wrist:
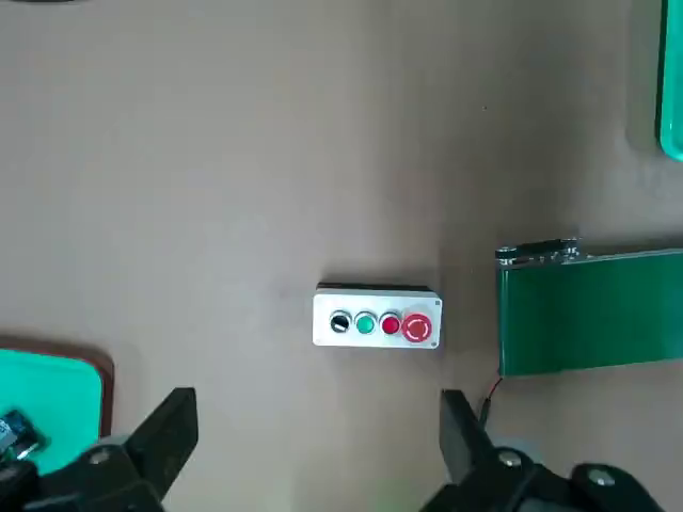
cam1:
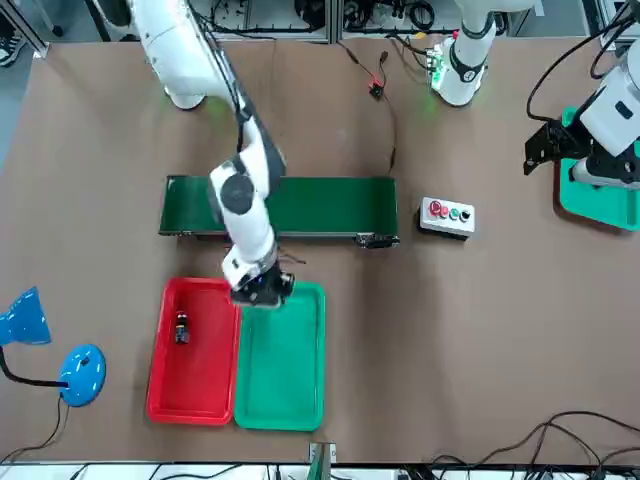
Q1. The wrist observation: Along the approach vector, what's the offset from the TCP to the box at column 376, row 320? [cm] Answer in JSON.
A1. {"result_cm": 38.2}

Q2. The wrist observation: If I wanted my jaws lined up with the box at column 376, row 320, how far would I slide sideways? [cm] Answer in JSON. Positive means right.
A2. {"right_cm": 4.5}

